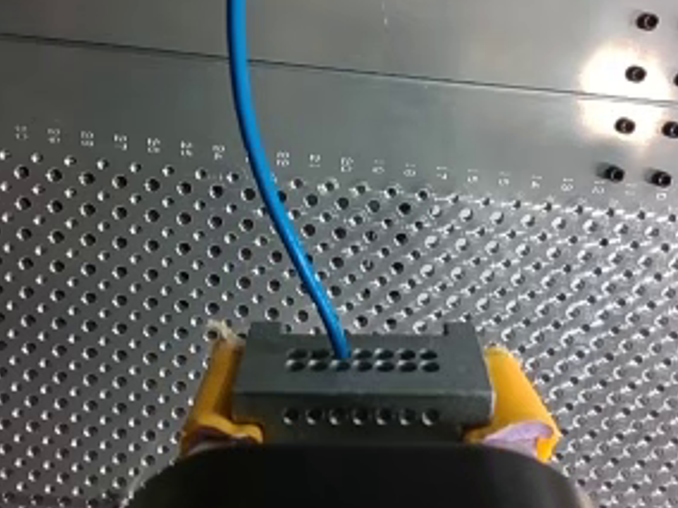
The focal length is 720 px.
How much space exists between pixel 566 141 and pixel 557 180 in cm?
2.4

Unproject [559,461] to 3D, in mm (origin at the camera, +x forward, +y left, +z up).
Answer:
(504, -156, -147)

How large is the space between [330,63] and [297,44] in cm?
2.2

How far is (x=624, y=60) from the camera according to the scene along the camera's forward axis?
1.396 ft

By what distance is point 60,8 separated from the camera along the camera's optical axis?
41.7 cm

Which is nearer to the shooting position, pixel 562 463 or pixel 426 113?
pixel 426 113

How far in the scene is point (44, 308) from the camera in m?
0.471

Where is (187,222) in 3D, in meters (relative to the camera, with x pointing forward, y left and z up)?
(0.454, 0.095, 0.019)

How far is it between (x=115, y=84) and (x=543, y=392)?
1.112 feet

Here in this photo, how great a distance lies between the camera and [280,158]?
0.441 m

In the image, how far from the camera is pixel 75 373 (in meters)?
0.483

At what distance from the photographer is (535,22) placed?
0.419 metres

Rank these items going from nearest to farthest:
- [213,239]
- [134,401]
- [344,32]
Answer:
[344,32] < [213,239] < [134,401]

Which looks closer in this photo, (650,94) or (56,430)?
(650,94)

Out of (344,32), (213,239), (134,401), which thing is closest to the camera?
(344,32)

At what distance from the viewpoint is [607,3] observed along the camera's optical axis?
1.367ft

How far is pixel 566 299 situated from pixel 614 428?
0.345 ft

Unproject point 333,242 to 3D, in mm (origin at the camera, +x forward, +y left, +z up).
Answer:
(457, 4, 8)

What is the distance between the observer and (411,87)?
1.408ft

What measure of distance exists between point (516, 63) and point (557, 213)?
3.81 inches

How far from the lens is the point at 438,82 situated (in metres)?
0.430

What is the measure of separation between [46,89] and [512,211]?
0.290 meters
